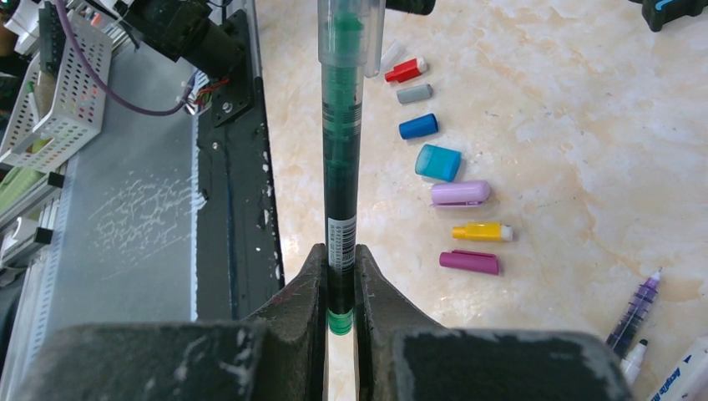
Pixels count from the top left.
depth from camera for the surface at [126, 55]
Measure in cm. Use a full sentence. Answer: In this image, the depth of the surface at [126, 55] is roughly 75.6 cm.
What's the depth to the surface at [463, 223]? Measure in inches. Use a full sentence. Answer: The z-distance from the camera to the surface at [463, 223] is 10.9 in.
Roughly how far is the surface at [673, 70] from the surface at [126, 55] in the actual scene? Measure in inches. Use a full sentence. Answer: Taking depth into account, the surface at [673, 70] and the surface at [126, 55] are 35.3 in apart.
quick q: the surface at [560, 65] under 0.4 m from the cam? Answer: yes
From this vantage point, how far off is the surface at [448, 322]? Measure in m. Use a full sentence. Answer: In this image, the depth of the surface at [448, 322] is roughly 0.260 m.
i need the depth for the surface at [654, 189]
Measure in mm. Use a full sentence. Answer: The distance between the lens and the surface at [654, 189] is 220 mm.
